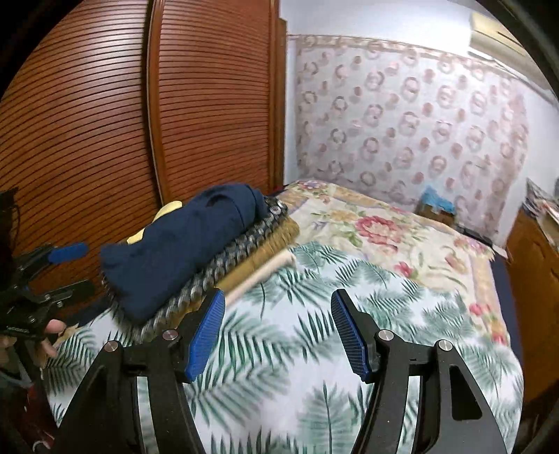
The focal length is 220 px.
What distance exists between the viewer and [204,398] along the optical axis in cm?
15.2

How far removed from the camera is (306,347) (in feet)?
0.69

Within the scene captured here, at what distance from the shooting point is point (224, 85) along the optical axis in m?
0.72

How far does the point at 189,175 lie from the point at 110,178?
0.31 meters

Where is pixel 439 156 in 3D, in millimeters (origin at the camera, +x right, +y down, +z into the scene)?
(1335, -669, 1348)

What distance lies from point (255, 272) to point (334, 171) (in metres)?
1.90

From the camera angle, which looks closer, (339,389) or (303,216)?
(339,389)

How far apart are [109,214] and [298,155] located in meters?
1.87

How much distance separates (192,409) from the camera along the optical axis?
0.460ft

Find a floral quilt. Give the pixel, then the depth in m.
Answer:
(384, 227), 0.983 m

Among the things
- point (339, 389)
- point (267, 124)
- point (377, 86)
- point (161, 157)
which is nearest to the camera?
point (339, 389)

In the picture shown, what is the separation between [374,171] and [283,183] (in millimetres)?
914

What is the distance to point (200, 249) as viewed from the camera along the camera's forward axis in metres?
0.21

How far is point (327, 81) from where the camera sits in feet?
5.11

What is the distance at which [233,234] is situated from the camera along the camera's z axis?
24.4 cm

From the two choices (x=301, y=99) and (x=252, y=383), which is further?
(x=301, y=99)

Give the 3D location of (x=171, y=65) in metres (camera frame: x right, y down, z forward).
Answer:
(-0.367, -0.583, 0.494)

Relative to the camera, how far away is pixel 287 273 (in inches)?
12.15

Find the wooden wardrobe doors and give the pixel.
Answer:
[105, 122]
